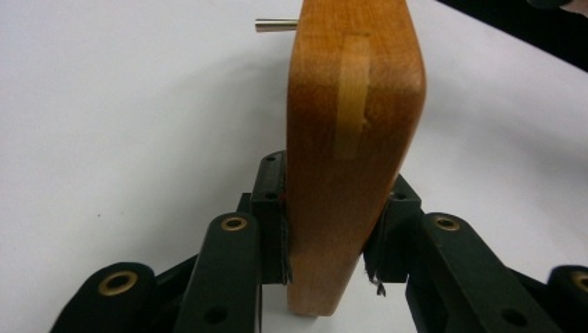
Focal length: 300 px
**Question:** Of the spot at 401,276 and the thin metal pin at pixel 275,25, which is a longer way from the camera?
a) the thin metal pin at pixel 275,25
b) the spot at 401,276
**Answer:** a)

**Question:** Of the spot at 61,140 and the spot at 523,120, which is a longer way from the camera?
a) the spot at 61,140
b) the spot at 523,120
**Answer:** b)

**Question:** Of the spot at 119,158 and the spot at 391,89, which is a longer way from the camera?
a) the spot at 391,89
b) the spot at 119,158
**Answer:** b)

